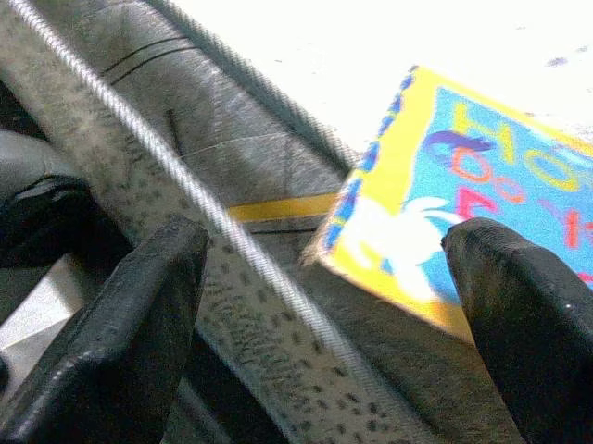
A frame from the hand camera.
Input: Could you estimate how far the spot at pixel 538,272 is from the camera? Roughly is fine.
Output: about 69 mm
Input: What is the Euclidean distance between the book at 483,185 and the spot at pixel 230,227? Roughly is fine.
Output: about 119 mm
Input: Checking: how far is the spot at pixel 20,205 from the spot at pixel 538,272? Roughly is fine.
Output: about 313 mm
